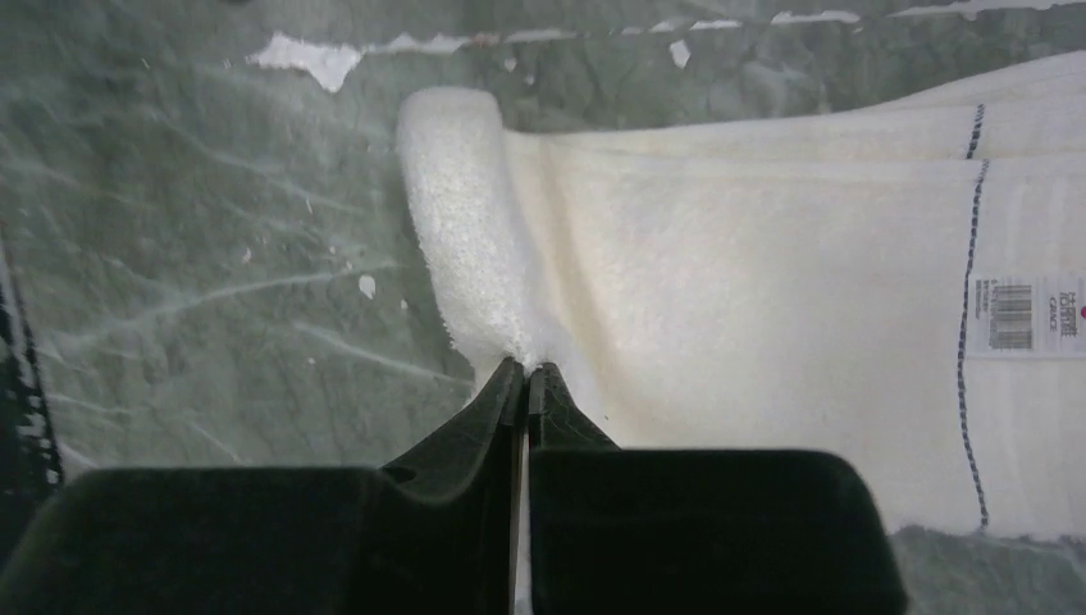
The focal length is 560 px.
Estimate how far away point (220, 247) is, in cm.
20.8
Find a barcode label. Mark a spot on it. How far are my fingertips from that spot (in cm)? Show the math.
Where the fingertips would meet: pixel (531, 375), depth: about 14.9 cm
Barcode label: pixel (1027, 310), depth: about 19.2 cm
Ahead = object depth - fingertip depth = 19.2 - 14.9 = 4.3 cm
Right of the fingertips: about 17.1 cm
Down from the fingertips: about -1.7 cm
Total distance = sqrt(ahead^2 + right^2 + down^2) = sqrt(4.3^2 + 17.1^2 + (-1.7)^2) = 17.7 cm
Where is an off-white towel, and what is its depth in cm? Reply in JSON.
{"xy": [729, 263], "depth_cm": 19.3}
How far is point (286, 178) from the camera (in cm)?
20.4
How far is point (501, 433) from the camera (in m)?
0.093
